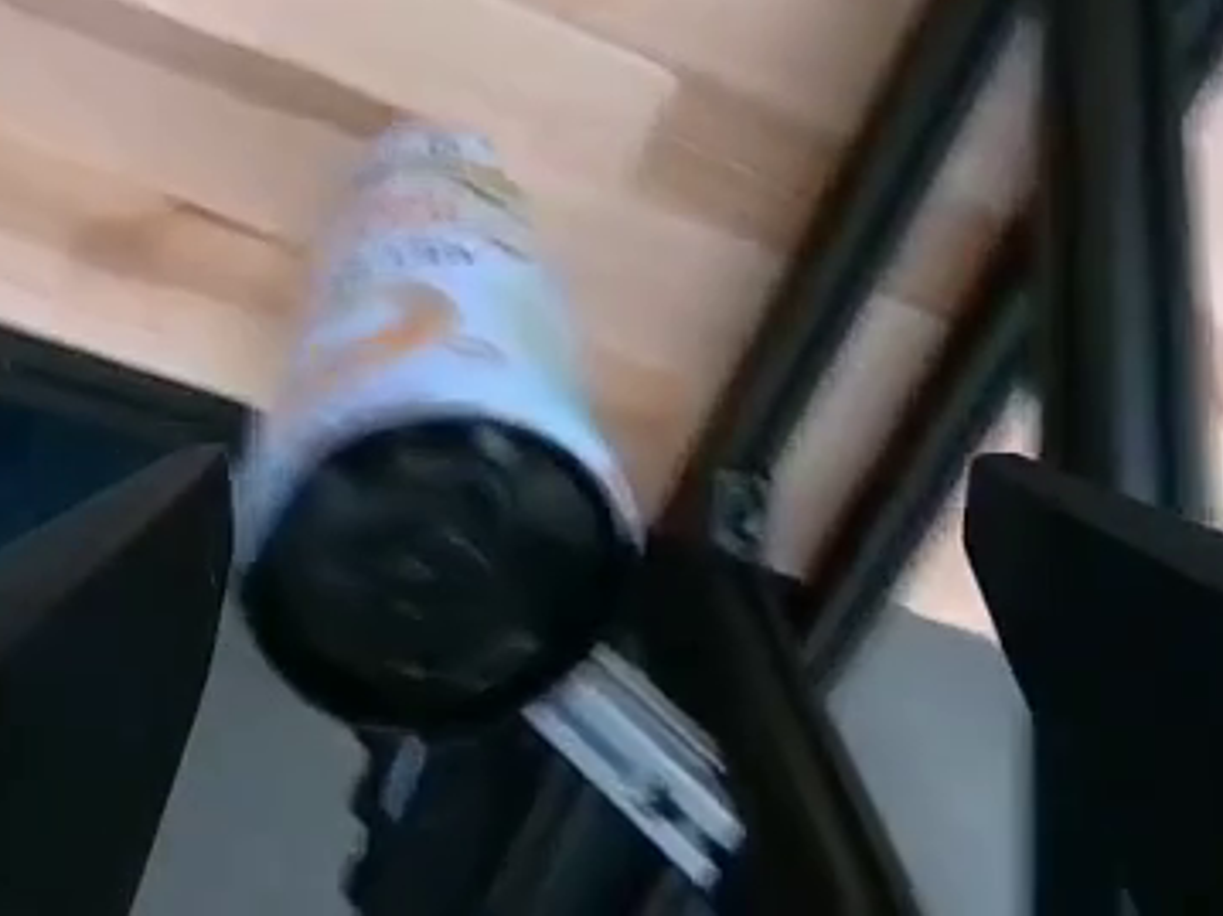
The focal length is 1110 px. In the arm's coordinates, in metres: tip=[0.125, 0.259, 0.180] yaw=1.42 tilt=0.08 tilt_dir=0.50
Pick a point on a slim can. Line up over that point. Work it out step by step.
Slim can: at (427, 427)
Spot straight below the gripper: (523, 64)
Offset right in the picture: about -0.020 m
Offset up in the picture: about -0.012 m
Picture right, in the arm's axes = (cos(yaw), sin(yaw)) = (cos(1.42), sin(1.42)) = (0.150, 0.989)
Picture up, in the arm's axes = (-sin(yaw), cos(yaw)) = (-0.989, 0.150)
Move = offset right * picture right + offset up * picture up = -0.020 * (0.150, 0.989) + (-0.012) * (-0.989, 0.150) = (0.009, -0.022) m
New position = tip + move = (0.125, 0.259) + (0.009, -0.022) = (0.134, 0.237) m
Length of the move = sqrt(0.009^2 + (-0.022)^2) = 0.024 m
Lined up before the move (within 0.02 m)? 0.024 >= 0.02, so no
